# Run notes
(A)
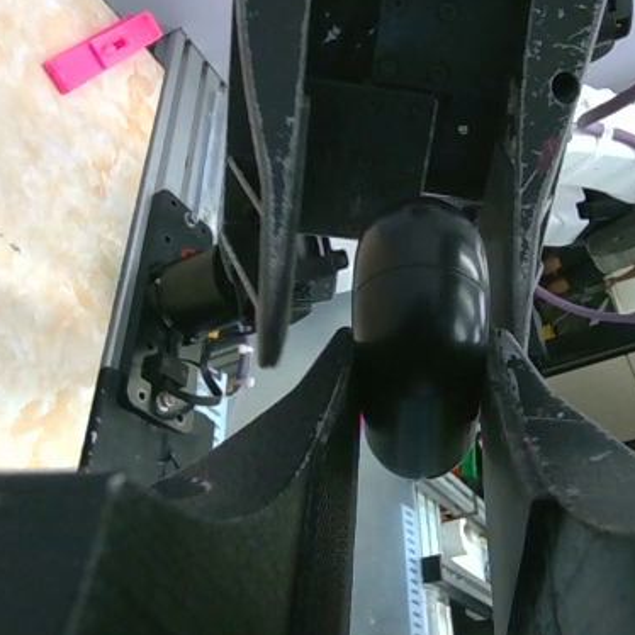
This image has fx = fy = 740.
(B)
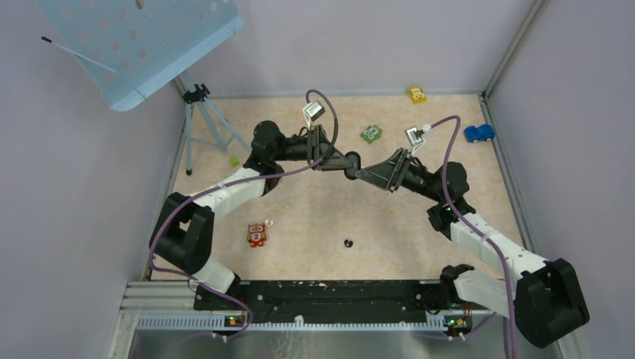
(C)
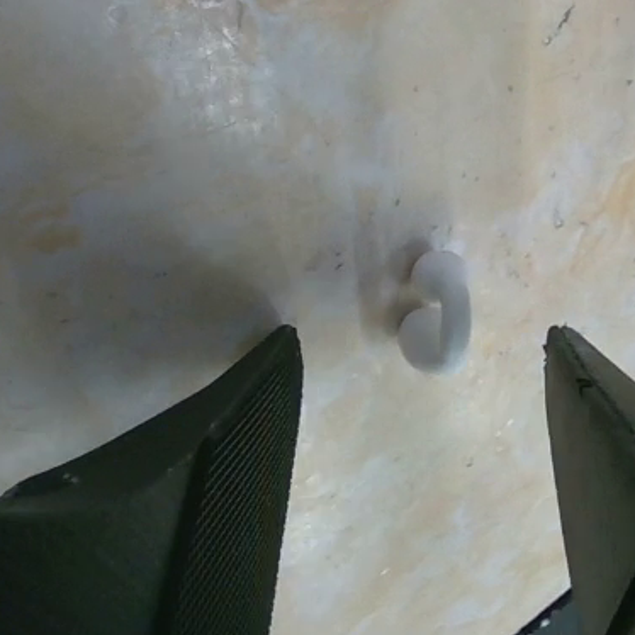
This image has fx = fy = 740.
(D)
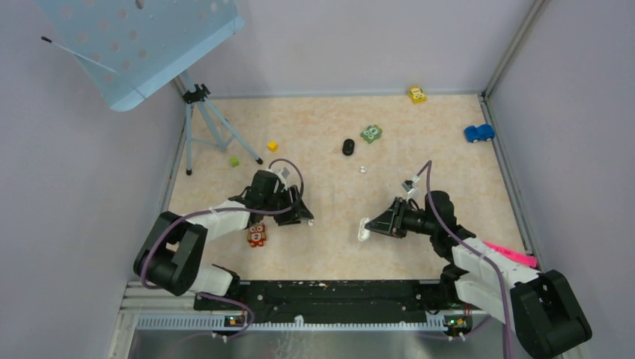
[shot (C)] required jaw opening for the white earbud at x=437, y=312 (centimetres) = 1.4
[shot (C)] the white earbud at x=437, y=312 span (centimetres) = 2.7
